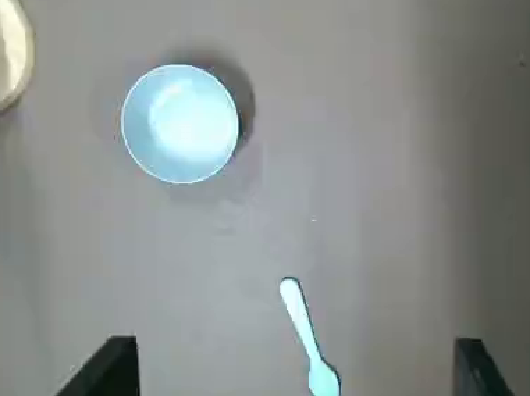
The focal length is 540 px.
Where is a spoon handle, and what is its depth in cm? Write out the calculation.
Pixel: (290, 289)
Edge pixels: (286, 278), (314, 361)
Size in the image = √((314 - 286)² + (361 - 278)²) = 88 px
Physical size ≈ 10.3 cm
Distance from the camera = focal length · physical size / size in the image = 540 · 10.3 / 88 = 63.2 cm
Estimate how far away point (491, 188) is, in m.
0.582
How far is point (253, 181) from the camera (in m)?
0.594
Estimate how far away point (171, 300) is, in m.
0.618
